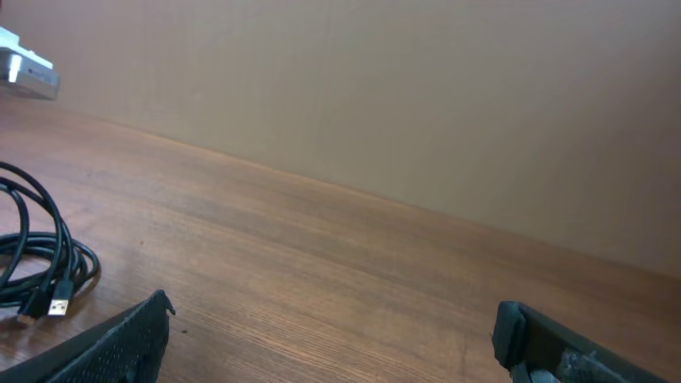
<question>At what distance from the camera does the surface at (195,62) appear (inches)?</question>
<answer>25.1in</answer>
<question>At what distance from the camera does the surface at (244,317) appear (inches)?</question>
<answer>12.9in</answer>
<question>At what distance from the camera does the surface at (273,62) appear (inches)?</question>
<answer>23.6in</answer>
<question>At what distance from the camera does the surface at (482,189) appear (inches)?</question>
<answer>23.1in</answer>
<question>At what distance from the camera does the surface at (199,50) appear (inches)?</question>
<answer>24.7in</answer>
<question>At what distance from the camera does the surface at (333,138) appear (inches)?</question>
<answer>24.5in</answer>
